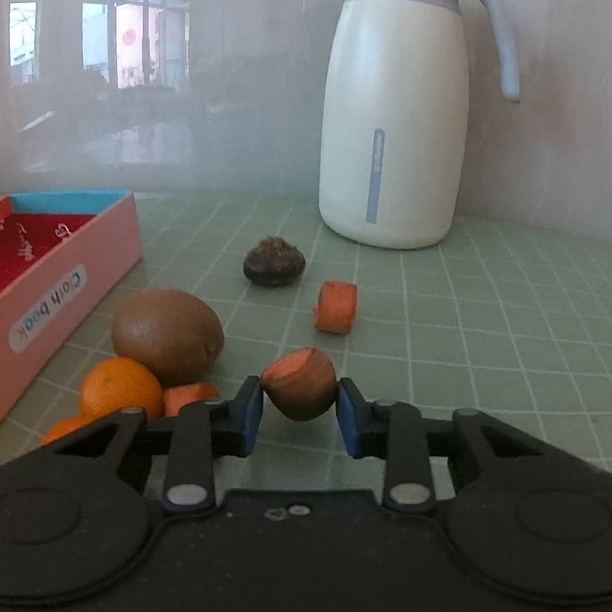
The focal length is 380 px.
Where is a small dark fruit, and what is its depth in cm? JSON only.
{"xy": [273, 262], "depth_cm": 25.7}
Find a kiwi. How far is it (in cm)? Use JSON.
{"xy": [169, 331], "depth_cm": 16.7}
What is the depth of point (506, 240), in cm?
35.0
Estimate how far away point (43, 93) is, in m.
0.418
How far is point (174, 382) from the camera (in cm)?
16.9
